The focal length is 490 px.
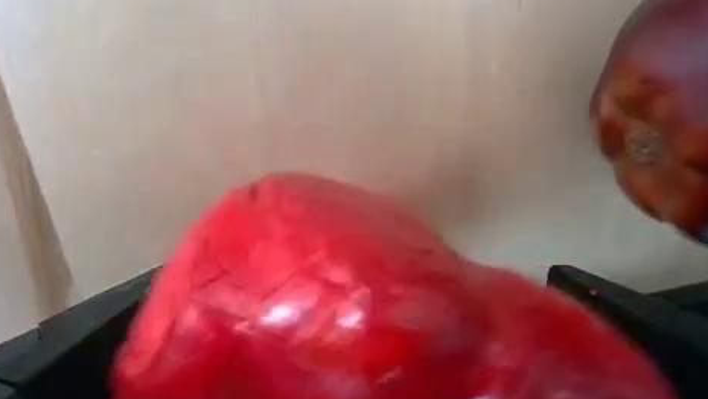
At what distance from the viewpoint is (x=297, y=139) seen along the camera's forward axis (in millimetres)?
101

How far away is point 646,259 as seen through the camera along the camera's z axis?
0.475 feet

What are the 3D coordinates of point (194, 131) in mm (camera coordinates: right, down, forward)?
(-31, -13, 95)

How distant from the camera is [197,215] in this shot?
102 millimetres

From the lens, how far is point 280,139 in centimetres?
10.0

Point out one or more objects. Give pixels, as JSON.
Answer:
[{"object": "bright red pepper", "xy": [367, 338]}]

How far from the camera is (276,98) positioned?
0.315 ft

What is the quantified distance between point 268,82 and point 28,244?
0.06 meters

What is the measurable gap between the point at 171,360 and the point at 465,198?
7.7 cm

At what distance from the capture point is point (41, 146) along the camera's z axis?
0.09 metres

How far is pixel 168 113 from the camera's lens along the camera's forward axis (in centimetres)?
9.2

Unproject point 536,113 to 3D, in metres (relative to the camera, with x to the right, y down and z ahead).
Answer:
(0.041, -0.019, 0.113)

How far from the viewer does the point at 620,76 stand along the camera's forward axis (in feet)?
0.28

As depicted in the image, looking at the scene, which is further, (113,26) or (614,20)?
(614,20)

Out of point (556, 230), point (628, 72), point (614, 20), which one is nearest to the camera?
point (628, 72)

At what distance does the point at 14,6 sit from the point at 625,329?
115 millimetres

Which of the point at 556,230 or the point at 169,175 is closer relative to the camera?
the point at 169,175

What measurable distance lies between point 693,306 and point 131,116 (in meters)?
0.15
